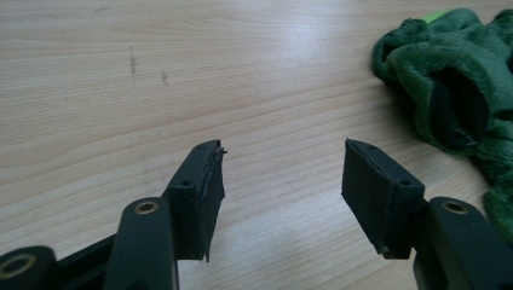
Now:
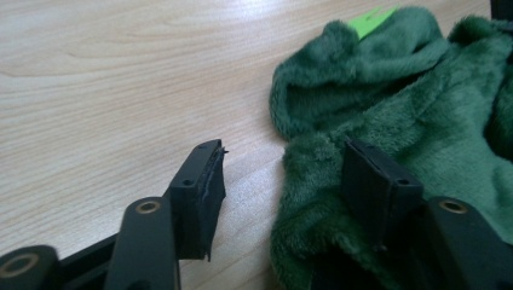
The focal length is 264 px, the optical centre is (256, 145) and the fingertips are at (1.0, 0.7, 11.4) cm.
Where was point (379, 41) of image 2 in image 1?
[439, 24]
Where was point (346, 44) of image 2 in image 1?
[419, 25]
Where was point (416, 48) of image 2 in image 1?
[462, 27]
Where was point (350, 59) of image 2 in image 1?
[422, 32]
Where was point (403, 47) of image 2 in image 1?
[453, 26]
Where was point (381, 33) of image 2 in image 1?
[440, 21]
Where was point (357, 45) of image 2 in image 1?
[426, 26]
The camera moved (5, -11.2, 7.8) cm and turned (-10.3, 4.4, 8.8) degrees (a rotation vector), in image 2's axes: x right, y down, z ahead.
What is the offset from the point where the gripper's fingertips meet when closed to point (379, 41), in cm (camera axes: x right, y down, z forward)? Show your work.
In image 1: (439, 24)
Lens distortion: small
With the camera's turn undone = (439, 24) rotated by (10.3, -4.4, -8.8) degrees = (404, -59)
Parallax in y = -59 - 41 = -100 px
Pixels from centre = -59 - 145 = -204 px
Depth = (focal length * move down - pixels from centre * move ahead) / parallax = (264 * (-11.2) - (-204) * 7.8) / (-100) = (-2956.8 - (-1591.2)) / (-100) = -1365.6 / (-100) = 13.7 cm
Right of the camera = (x - centre x) * depth / focal length = (379 - 256) * 13.7 / 264 = 6.4 cm
Down from the camera = (y - centre y) * depth / focal length = (41 - 145) * 13.7 / 264 = -5.4 cm
Offset = (right, down, depth) - fingertips = (6.4, -5.4, 13.7) - (1.0, 0.7, 11.4) = (5.4, -6.1, 2.3) cm
Between the fingers? no
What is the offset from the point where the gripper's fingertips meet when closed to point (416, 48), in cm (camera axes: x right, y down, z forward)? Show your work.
In image 1: (462, 27)
Lens distortion: small
With the camera's turn undone = (462, 27) rotated by (10.3, -4.4, -8.8) degrees = (427, -59)
Parallax in y = -59 - 48 = -107 px
Pixels from centre = -59 - 145 = -204 px
Depth = (focal length * move down - pixels from centre * move ahead) / parallax = (264 * (-11.2) - (-204) * 7.8) / (-107) = (-2956.8 - (-1591.2)) / (-107) = -1365.6 / (-107) = 12.8 cm
Right of the camera = (x - centre x) * depth / focal length = (416 - 256) * 12.8 / 264 = 7.8 cm
Down from the camera = (y - centre y) * depth / focal length = (48 - 145) * 12.8 / 264 = -4.7 cm
Offset = (right, down, depth) - fingertips = (7.8, -4.7, 12.8) - (1.0, 0.7, 11.4) = (6.8, -5.4, 1.4) cm
Between the fingers? no
